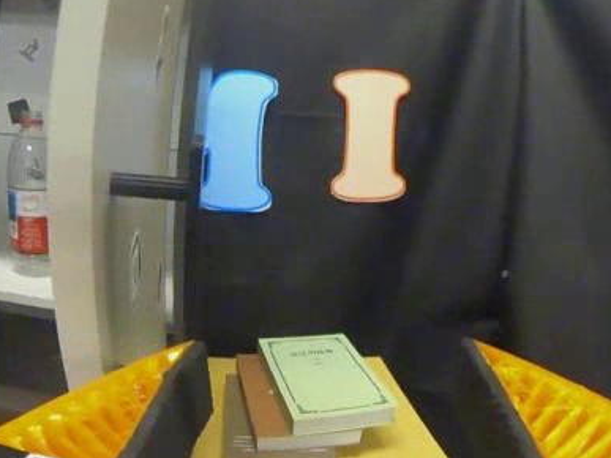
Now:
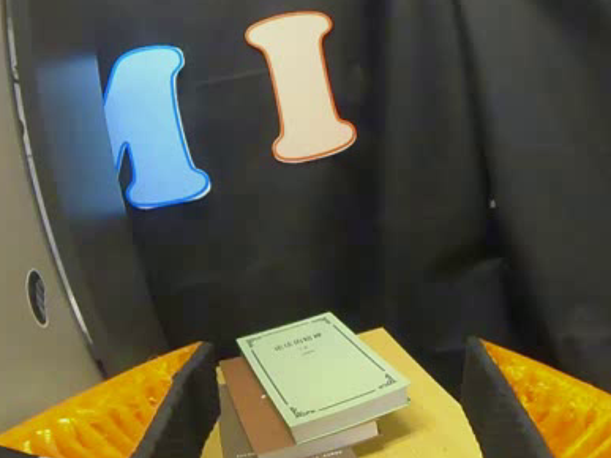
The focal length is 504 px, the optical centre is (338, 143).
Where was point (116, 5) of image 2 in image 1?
[232, 27]
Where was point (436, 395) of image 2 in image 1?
[412, 421]
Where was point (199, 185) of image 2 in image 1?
[261, 201]
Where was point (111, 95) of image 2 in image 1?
[209, 107]
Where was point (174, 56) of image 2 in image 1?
[269, 84]
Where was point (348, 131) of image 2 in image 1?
[399, 184]
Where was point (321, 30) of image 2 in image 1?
[399, 91]
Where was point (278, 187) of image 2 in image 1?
[327, 217]
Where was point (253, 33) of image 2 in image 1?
[340, 81]
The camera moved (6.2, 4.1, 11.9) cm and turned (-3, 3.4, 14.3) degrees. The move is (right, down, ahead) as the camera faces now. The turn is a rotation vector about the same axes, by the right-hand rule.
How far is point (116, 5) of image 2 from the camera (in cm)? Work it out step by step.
In image 1: (232, 27)
Lens distortion: too large to triangulate
Estimated depth ≈ 80.0 cm
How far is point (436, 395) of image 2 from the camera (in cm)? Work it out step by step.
In image 1: (412, 421)
Lens distortion: too large to triangulate
Estimated depth ≈ 65.9 cm
